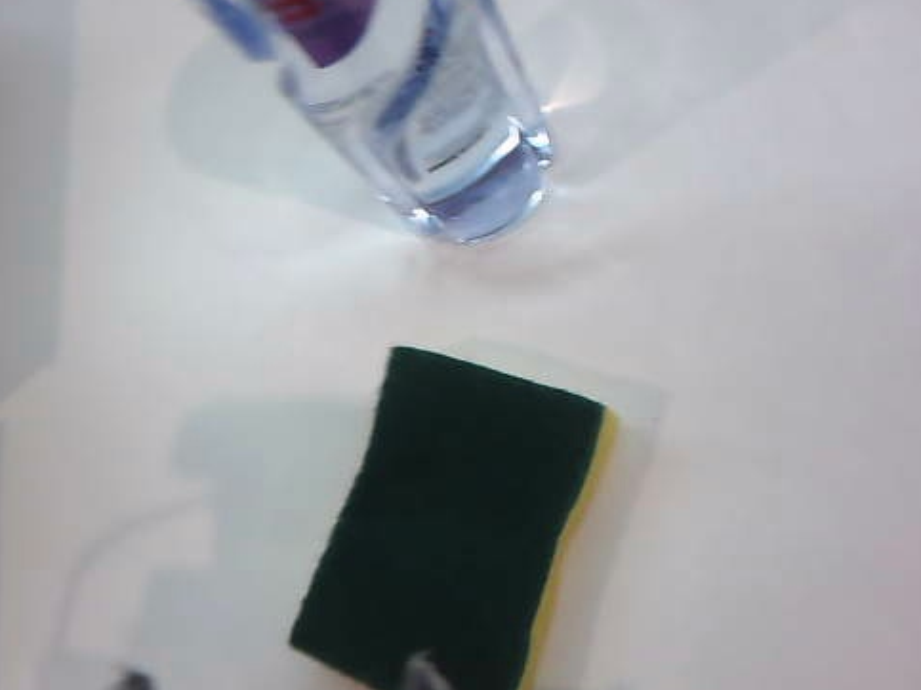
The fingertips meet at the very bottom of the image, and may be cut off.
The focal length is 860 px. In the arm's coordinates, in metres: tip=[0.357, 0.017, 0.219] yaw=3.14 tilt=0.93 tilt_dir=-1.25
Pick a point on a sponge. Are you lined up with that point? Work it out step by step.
Sponge: pixel (458, 517)
Where the gripper would land if lowered straight down: (589, 647)
Offset right in the picture ≈ -0.030 m
Offset up in the picture ≈ 0.035 m
Picture right, in the arm's axes = (cos(yaw), sin(yaw)) = (cos(3.14), sin(3.14)) = (-1.000, 0.002)
Picture up, in the arm's axes = (-sin(yaw), cos(yaw)) = (-0.002, -1.000)
Move = offset right · picture right + offset up · picture up = -0.030 · (-1.000, 0.002) + 0.035 · (-0.002, -1.000) = (0.030, -0.035) m
Target = tip + move = (0.357, 0.017) + (0.030, -0.035) = (0.387, -0.018) m
Distance to move = √(0.030² + (-0.035)²) = 0.046 m
Lined up (within 0.02 m)? 0.046 ≥ 0.02, so no
